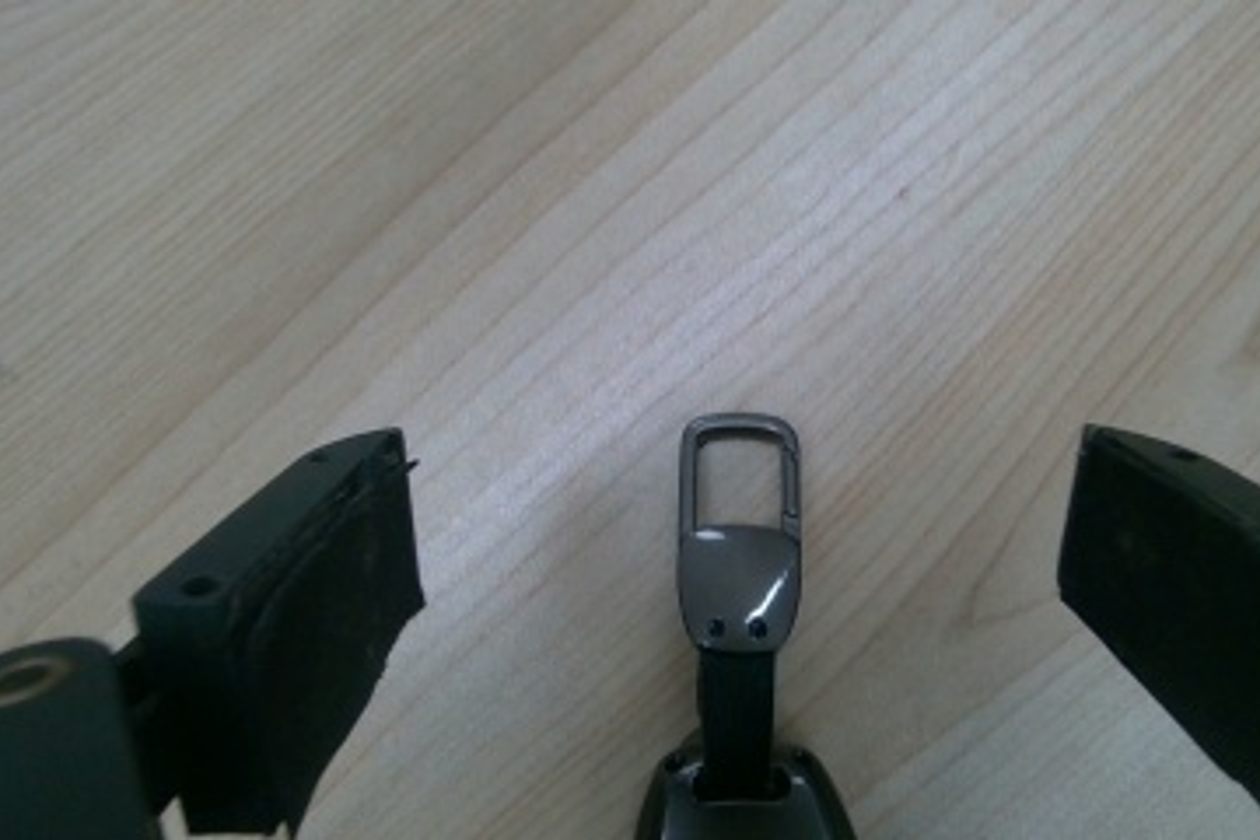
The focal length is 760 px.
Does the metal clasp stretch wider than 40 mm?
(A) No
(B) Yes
(A)

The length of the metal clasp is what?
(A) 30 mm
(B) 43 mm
(B)

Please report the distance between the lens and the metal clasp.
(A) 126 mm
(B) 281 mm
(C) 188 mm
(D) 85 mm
(A)

